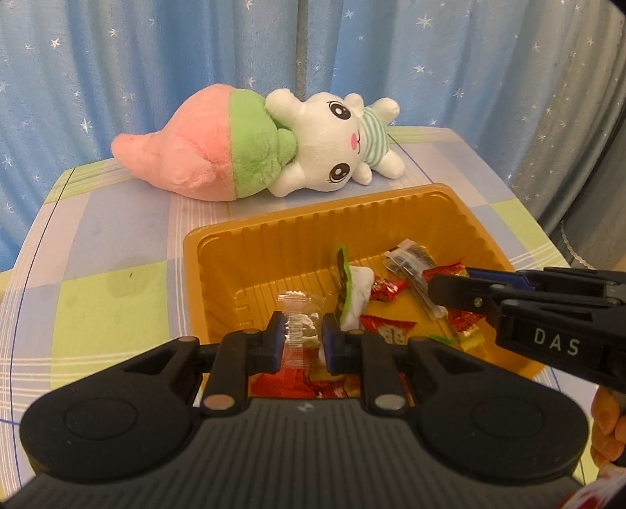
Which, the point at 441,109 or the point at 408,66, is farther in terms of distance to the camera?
the point at 441,109

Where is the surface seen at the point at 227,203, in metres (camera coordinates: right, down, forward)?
(-0.098, -0.057, 0.352)

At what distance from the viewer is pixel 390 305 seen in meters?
0.27

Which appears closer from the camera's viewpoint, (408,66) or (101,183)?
(101,183)

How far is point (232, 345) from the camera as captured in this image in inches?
3.57

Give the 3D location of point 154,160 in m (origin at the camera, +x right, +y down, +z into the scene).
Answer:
(-0.179, -0.104, 0.301)

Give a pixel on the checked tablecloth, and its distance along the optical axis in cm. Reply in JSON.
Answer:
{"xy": [98, 298], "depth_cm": 25.5}

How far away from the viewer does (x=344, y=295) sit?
0.24m

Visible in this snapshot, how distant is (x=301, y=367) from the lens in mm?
201

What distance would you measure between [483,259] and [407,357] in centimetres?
20.9

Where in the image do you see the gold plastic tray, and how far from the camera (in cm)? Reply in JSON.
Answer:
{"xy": [219, 251], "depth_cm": 24.1}

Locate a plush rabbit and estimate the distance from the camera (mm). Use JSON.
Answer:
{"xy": [344, 145], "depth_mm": 318}

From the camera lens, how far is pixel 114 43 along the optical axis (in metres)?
0.31

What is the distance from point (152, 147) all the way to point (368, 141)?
26.8 centimetres

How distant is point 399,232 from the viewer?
0.980ft

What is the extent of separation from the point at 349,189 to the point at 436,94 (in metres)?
0.35

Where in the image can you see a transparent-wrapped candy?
(301, 327)

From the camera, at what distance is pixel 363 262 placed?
0.30 metres

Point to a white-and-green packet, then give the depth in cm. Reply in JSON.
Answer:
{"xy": [354, 298], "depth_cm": 24.5}

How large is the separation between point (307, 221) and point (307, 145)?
0.11 meters

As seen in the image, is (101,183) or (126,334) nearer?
(126,334)

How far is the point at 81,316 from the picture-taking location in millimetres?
239
